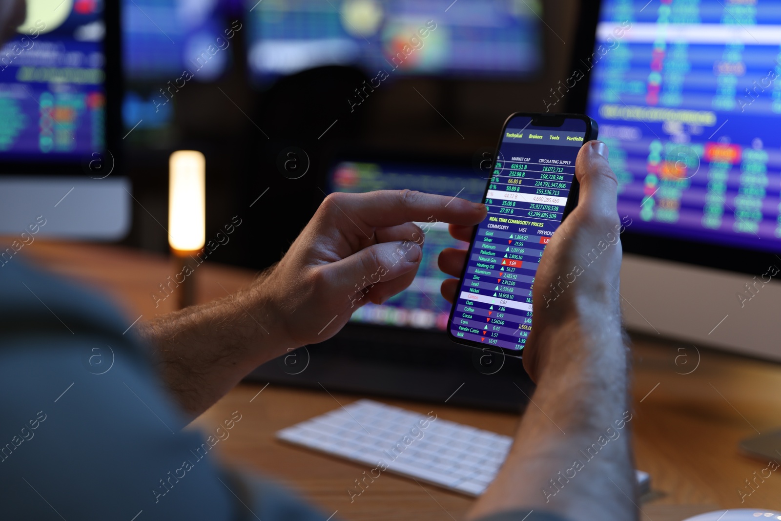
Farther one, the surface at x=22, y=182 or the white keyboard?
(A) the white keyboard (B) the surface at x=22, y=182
(B)
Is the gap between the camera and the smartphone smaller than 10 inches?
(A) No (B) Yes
(A)
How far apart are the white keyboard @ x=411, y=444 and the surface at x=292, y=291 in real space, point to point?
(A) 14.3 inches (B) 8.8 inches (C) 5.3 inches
(C)
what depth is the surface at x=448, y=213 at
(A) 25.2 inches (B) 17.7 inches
(A)
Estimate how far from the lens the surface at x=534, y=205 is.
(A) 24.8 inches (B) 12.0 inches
(A)
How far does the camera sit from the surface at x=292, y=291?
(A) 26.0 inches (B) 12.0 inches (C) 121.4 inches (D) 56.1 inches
(A)
